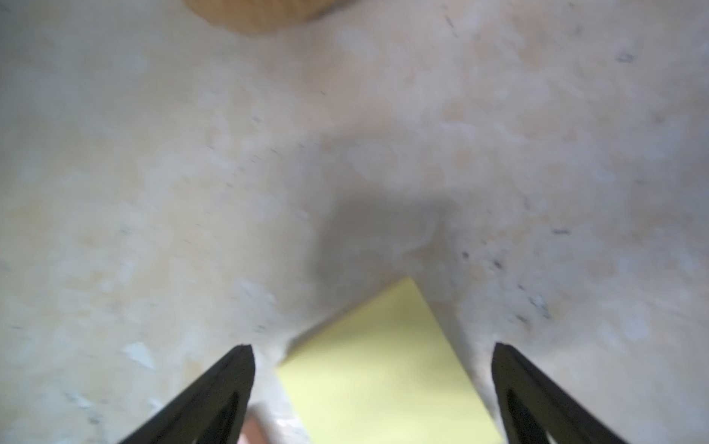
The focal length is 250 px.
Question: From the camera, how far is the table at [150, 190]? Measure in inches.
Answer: 5.8 inches

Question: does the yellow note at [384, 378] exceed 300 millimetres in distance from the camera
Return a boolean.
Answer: false

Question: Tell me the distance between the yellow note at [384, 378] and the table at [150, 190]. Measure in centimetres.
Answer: 15.8 centimetres

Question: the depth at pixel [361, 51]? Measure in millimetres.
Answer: 132 millimetres

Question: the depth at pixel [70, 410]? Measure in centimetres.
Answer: 14.9 centimetres

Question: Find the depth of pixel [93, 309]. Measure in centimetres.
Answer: 14.9 centimetres

